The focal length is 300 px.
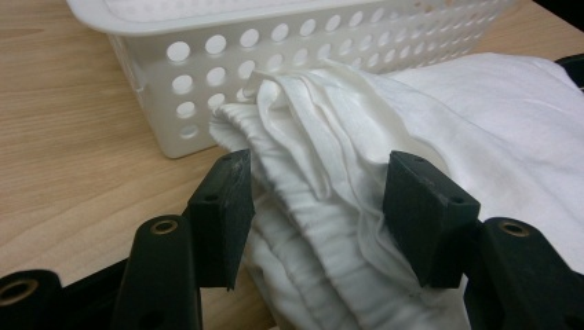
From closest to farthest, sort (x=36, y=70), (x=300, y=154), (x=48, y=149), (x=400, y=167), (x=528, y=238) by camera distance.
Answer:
(x=528, y=238) → (x=400, y=167) → (x=300, y=154) → (x=48, y=149) → (x=36, y=70)

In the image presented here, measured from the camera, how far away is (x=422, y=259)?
3.12 inches

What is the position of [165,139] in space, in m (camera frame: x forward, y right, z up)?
(0.149, -0.063, 0.013)

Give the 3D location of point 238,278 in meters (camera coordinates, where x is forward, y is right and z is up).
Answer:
(0.127, -0.023, -0.048)

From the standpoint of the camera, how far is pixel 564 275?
0.176 feet

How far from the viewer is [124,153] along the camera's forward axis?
16.0 cm

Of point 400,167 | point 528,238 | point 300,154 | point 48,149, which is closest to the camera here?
point 528,238

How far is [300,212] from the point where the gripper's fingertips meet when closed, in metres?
0.01

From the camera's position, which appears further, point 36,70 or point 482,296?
point 36,70

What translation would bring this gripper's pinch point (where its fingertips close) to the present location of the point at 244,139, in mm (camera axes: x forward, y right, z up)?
(23, -31, 19)

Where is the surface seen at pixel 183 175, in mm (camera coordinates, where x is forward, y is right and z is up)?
(158, -57, -5)

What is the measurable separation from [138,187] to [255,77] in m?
0.08

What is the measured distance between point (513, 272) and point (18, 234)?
0.17 m

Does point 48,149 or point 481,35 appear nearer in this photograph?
point 48,149

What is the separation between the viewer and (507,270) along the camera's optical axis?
0.06 metres

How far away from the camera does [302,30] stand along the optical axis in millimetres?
137

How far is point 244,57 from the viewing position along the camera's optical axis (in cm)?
13.2

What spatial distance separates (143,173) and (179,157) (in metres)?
0.02

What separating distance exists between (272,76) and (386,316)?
0.347ft

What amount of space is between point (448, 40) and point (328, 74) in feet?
0.43

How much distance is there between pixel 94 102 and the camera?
0.18m

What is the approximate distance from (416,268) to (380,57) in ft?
0.50

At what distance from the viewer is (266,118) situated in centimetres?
12.8

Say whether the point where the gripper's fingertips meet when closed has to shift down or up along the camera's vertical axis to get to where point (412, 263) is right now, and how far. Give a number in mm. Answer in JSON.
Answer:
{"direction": "down", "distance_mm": 20}

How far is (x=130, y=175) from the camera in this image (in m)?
0.15

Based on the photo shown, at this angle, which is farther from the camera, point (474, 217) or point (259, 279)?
point (259, 279)

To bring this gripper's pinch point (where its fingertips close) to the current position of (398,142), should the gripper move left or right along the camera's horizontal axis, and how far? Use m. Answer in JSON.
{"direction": "right", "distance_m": 0.035}
